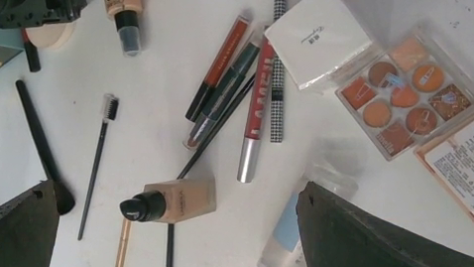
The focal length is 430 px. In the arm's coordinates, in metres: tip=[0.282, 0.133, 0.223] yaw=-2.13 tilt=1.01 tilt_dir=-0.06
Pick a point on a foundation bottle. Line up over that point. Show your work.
Foundation bottle: at (177, 200)
Going straight down, the gripper lands at: (350, 150)
Gap right in the picture ≈ -0.120 m
Gap up in the picture ≈ -0.044 m
Picture right, in the arm's axes = (cos(yaw), sin(yaw)) = (cos(-2.13), sin(-2.13)) = (-0.531, -0.848)
Picture up, in the arm's axes = (-sin(yaw), cos(yaw)) = (0.848, -0.531)
Move = gap right · picture right + gap up · picture up = -0.120 · (-0.531, -0.848) + (-0.044) · (0.848, -0.531) = (0.026, 0.125) m
Goal = tip + move = (0.282, 0.133) + (0.026, 0.125) = (0.308, 0.258) m
Distance to move = √(0.026² + 0.125²) = 0.128 m
Lined up already (within 0.02 m)? 0.128 ≥ 0.02, so no
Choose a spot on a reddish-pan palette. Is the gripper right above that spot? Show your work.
Reddish-pan palette: at (408, 94)
Going straight down, the gripper lands at: (350, 150)
Gap right in the picture ≈ 0.038 m
Gap up in the picture ≈ 0.041 m
Picture right, in the arm's axes = (cos(yaw), sin(yaw)) = (cos(-2.13), sin(-2.13)) = (-0.531, -0.848)
Picture up, in the arm's axes = (-sin(yaw), cos(yaw)) = (0.848, -0.531)
Move = gap right · picture right + gap up · picture up = 0.038 · (-0.531, -0.848) + 0.041 · (0.848, -0.531) = (0.015, -0.054) m
Goal = tip + move = (0.282, 0.133) + (0.015, -0.054) = (0.297, 0.079) m
Distance to move = √(0.015² + (-0.054)²) = 0.056 m
Lined up (within 0.02 m)? 0.056 ≥ 0.02, so no
